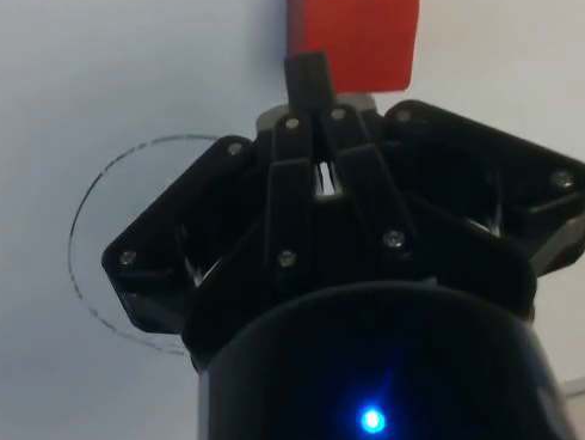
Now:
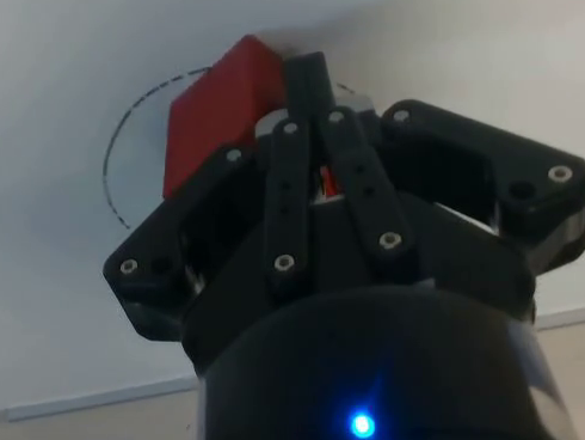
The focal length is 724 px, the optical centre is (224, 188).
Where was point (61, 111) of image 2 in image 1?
[47, 171]
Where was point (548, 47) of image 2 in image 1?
hidden
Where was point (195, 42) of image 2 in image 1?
[159, 116]
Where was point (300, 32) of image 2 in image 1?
[235, 114]
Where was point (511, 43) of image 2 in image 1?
hidden
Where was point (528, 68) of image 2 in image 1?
hidden
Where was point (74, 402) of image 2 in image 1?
out of view
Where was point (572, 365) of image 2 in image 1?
out of view
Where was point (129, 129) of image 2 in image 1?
[98, 192]
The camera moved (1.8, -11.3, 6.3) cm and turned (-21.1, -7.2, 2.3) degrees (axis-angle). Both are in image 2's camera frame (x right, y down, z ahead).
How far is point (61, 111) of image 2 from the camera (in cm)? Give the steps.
Match in image 1: (47, 171)
Lens distortion: small
With the camera's turn undone = (47, 171) rotated by (21.1, 7.2, -2.3) degrees = (126, -102)
Disparity in y = -102 - 111 = -213 px
Pixels from centre = -102 - 188 = -290 px
Depth = (focal length * move down - pixels from centre * move ahead) / disparity = (724 * (-11.3) - (-290) * 6.3) / (-213) = (-8181.2 - (-1827)) / (-213) = -6354.2 / (-213) = 29.8 cm
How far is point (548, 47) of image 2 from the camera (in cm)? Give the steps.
Match in image 1: hidden, so can't triangulate
Depth ~ 27.0 cm
